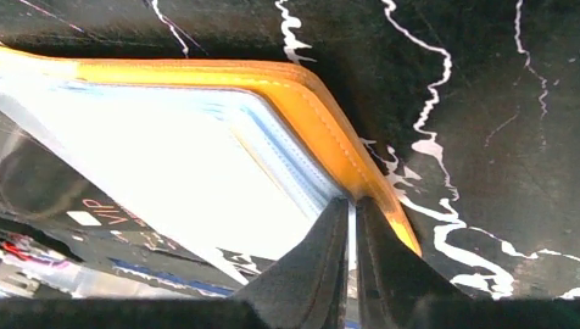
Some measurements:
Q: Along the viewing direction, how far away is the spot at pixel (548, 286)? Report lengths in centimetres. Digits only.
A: 16.8
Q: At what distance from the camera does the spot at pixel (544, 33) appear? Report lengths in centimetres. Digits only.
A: 7.1
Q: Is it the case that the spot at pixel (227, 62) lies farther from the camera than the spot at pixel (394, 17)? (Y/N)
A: Y
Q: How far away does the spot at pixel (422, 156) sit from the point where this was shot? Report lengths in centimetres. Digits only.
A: 11.7
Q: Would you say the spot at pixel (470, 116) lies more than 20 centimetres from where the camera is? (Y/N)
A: N
